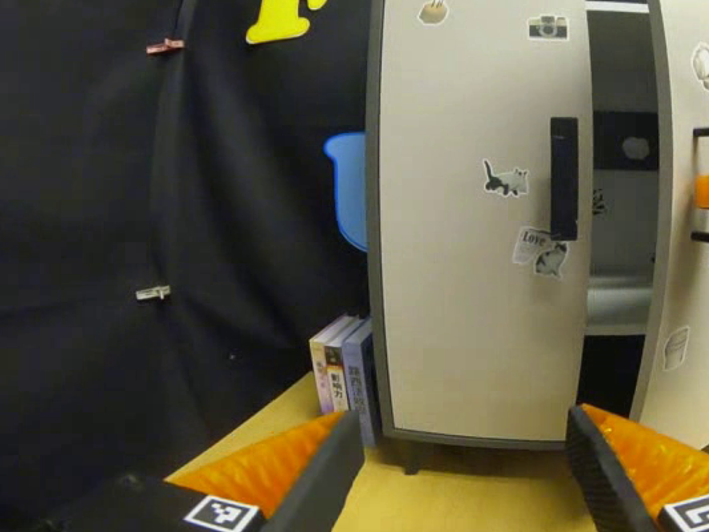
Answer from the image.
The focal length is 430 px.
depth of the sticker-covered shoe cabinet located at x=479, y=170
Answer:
Around 45.4 centimeters.
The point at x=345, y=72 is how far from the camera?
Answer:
Around 88.8 centimeters.
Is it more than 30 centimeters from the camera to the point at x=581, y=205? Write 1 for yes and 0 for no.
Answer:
1
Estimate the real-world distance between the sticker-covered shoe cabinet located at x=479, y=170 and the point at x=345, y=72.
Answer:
Around 60.2 centimeters.
